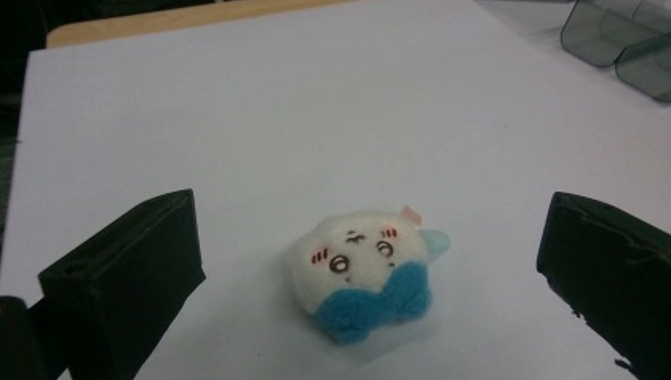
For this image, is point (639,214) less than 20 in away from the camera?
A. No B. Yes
B
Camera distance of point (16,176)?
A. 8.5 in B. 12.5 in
A
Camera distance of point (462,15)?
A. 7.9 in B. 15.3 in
B
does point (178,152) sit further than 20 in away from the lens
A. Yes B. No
B
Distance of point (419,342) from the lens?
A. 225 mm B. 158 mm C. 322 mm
B
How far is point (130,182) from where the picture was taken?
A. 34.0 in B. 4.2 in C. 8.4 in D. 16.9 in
C
